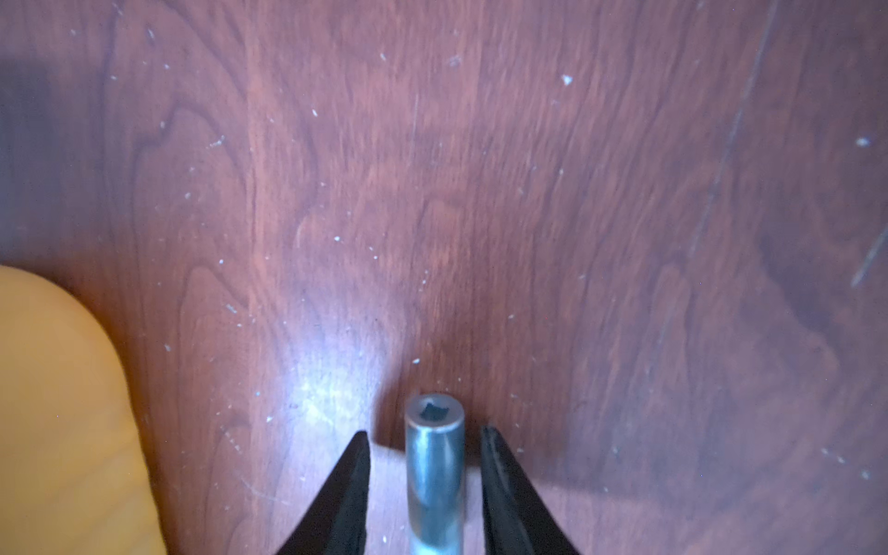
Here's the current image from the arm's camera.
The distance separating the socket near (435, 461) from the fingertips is 1.3 centimetres.
